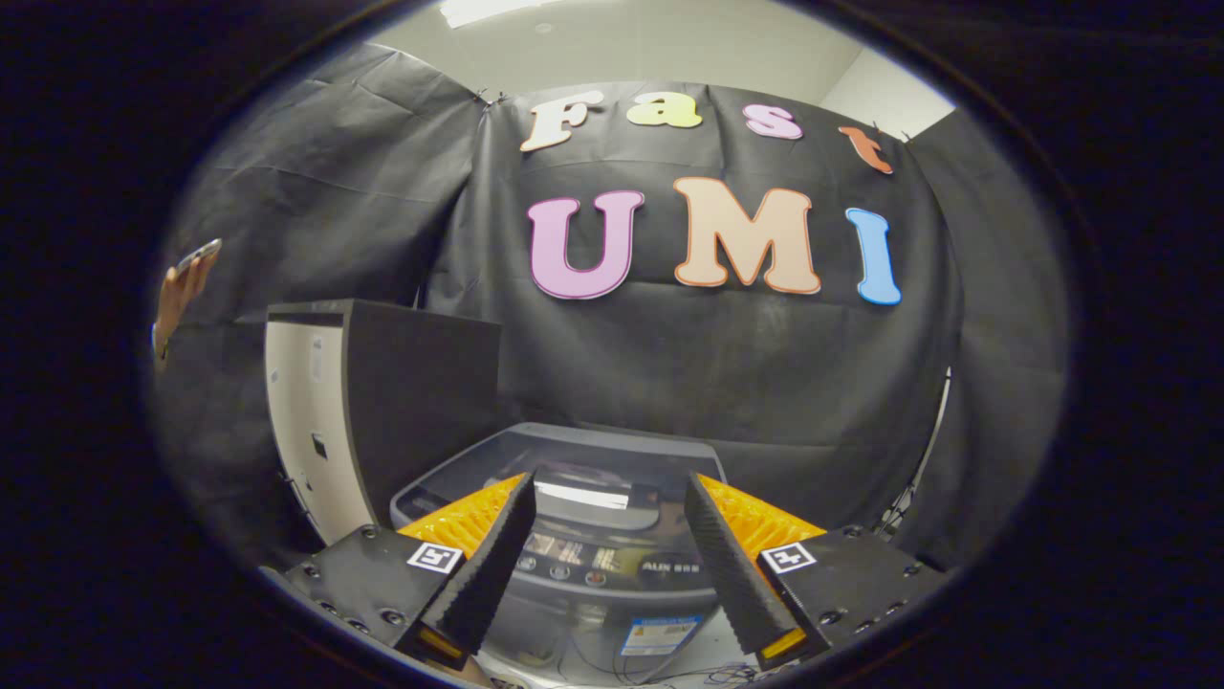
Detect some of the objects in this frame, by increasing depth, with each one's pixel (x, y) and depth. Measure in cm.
black curtain: [821, 407], 57.7 cm
purple letter U: [552, 273], 69.9 cm

